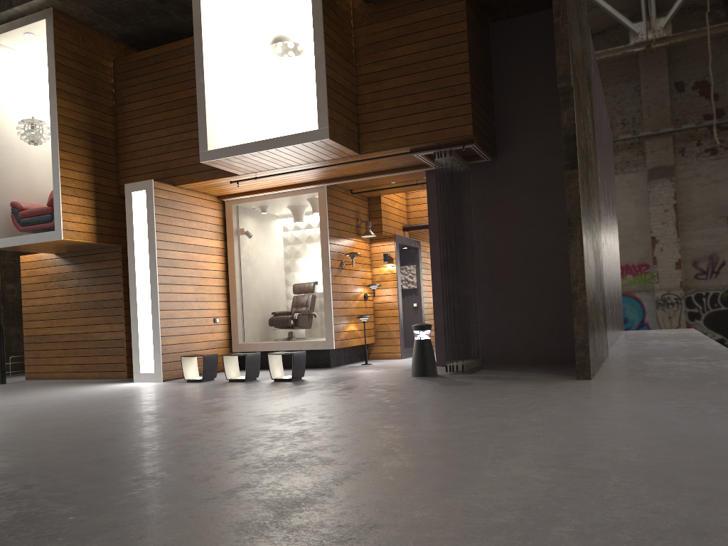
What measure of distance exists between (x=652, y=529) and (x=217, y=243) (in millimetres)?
9562

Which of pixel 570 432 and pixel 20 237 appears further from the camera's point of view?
pixel 20 237

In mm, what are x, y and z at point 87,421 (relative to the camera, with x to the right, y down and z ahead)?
(-2545, 1076, 5802)

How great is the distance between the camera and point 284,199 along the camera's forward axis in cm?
1087

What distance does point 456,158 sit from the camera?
8.58 meters

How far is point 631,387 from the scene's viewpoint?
6.15 metres

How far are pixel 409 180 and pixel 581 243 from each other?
4.18 metres

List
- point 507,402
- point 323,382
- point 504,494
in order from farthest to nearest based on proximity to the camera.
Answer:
point 323,382 > point 507,402 > point 504,494

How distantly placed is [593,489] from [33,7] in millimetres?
10438

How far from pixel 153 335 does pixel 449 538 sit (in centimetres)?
810

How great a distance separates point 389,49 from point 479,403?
5.28m

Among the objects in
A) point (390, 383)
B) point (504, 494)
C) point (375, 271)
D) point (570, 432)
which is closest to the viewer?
point (504, 494)

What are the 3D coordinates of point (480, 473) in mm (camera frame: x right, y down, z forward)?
(592, 859, 3206)

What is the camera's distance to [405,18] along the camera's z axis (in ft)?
27.6

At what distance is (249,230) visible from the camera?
37.9 feet

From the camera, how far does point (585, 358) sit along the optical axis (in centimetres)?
693

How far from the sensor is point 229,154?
846 cm

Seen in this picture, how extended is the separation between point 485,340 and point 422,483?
652cm

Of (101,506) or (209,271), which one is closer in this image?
(101,506)

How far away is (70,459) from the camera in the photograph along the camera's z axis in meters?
4.10

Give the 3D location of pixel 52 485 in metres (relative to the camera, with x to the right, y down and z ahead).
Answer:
(-1.69, 0.98, 3.42)

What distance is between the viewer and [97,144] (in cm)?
1016

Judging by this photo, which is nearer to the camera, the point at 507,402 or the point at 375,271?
the point at 507,402
